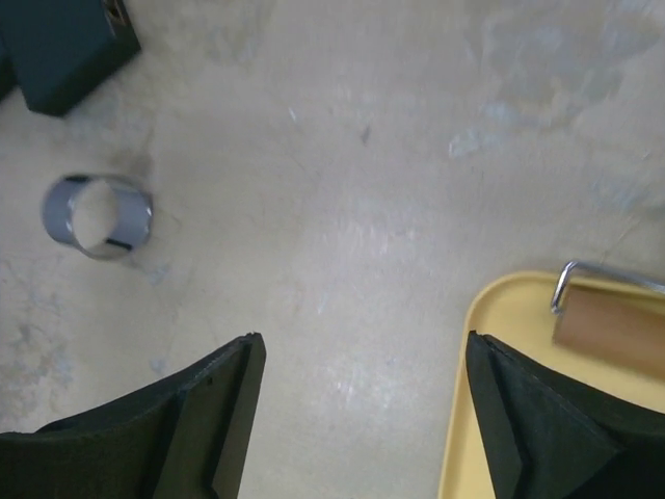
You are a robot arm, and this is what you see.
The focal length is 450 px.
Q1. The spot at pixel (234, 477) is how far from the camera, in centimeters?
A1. I'd say 12.4 centimeters.

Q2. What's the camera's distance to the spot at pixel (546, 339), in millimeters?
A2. I'd say 230 millimeters.

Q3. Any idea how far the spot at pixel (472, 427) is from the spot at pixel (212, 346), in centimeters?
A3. Around 18.6 centimeters, point to point.

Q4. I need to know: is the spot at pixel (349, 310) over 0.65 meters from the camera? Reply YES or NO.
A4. NO

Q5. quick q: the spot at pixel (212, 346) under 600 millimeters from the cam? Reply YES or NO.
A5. YES

